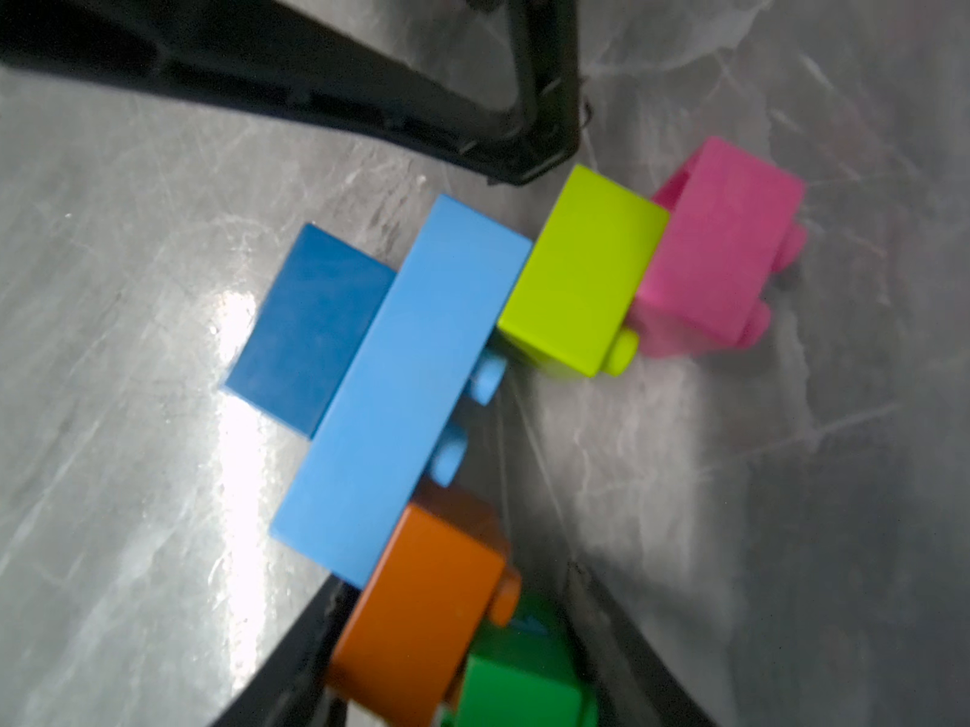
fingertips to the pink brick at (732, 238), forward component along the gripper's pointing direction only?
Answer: Approx. 0.7 cm.
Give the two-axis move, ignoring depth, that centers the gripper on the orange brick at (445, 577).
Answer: Left: 0.1 cm, then up: 2.9 cm.
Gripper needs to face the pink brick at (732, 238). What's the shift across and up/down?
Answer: Right: 4.6 cm, then up: 7.3 cm.
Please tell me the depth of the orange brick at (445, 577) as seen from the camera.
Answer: Approx. 6.6 cm.
